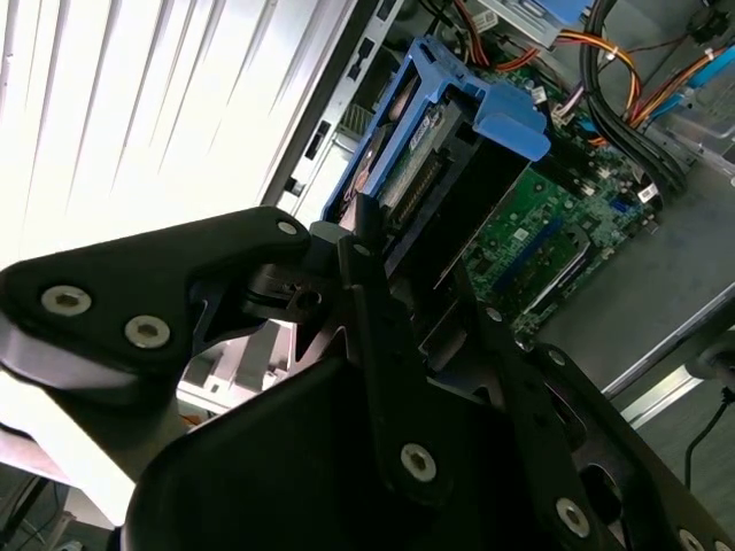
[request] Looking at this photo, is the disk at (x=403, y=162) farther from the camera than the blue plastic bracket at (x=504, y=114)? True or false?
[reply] True.
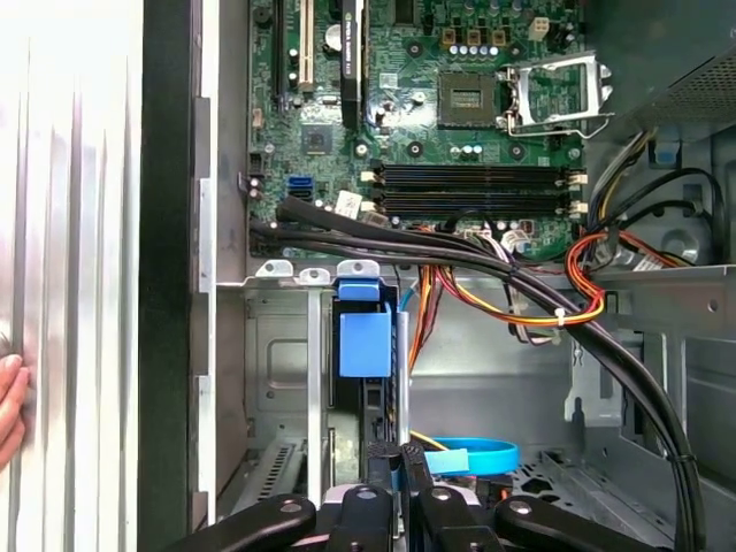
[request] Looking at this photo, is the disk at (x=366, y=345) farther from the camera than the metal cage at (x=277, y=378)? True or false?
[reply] False.
